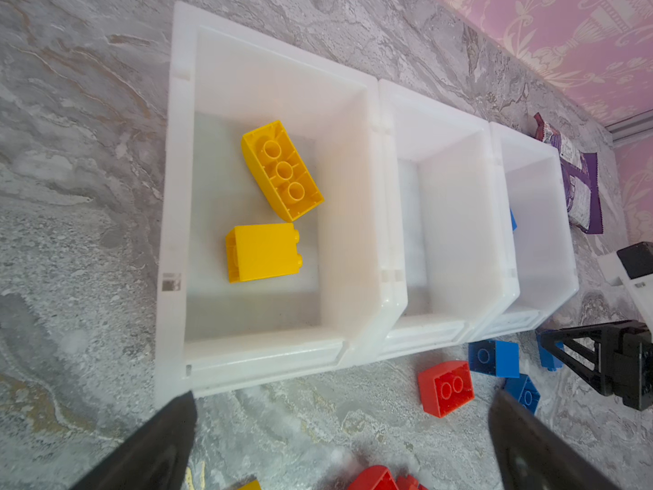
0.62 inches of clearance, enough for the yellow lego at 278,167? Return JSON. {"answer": false}
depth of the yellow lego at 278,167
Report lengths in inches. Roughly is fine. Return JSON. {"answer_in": 9}
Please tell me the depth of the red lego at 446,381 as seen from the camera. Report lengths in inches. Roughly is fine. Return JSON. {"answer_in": 11}
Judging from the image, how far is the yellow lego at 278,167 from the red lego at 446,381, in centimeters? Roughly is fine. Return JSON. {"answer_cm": 23}
